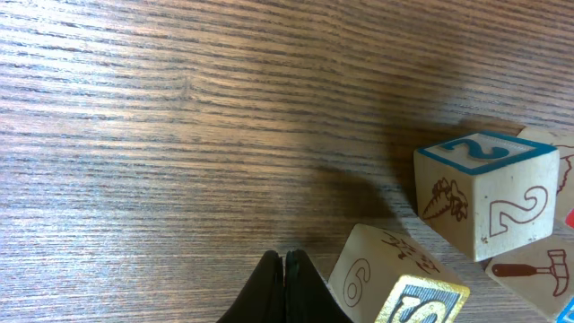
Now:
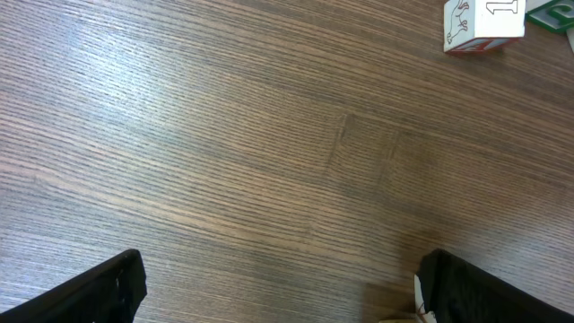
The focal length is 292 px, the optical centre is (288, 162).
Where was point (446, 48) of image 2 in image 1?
out of view
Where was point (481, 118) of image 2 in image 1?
out of view
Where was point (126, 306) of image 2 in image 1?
on the gripper
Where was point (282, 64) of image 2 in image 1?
out of view
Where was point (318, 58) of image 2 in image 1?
out of view
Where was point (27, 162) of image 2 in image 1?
out of view
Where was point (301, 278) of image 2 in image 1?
[195, 192]
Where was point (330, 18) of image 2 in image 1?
out of view
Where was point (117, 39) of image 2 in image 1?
out of view
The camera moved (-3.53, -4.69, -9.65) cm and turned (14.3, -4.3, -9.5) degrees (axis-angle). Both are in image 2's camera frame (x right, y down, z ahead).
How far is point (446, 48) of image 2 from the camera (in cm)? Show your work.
Same point in image 1: out of view, so can't triangulate
Estimated depth ≈ 18.7 cm
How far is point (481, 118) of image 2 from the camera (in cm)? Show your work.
Same point in image 1: out of view, so can't triangulate
Estimated depth ≈ 19.5 cm
